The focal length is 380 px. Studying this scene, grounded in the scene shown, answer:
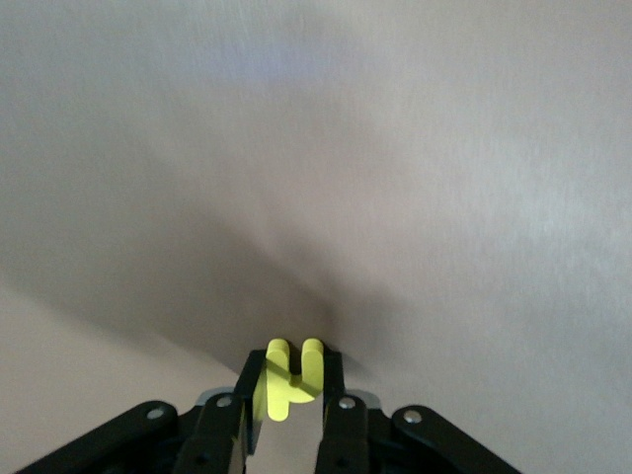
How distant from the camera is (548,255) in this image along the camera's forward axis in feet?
0.45

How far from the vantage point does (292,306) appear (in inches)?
5.91

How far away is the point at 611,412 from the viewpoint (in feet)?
0.50

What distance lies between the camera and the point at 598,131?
123mm

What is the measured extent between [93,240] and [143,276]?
2.4 cm

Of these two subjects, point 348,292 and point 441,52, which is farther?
point 348,292

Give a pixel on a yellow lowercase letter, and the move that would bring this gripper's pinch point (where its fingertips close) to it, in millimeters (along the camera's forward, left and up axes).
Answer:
[291, 380], offset (-9, 1, 6)

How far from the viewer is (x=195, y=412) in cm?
12.2

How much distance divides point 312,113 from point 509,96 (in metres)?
0.06

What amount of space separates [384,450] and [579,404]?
9.7 cm

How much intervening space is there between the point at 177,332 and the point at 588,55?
176 mm

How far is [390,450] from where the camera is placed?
4.19 inches

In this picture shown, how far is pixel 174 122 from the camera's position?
0.13 metres

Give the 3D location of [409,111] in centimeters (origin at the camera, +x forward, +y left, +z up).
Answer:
(12.6, -3.0, 4.3)

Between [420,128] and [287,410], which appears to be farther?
[287,410]

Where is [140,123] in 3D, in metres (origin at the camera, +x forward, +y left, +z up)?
(0.136, 0.064, 0.042)

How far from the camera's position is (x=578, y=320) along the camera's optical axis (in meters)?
0.14
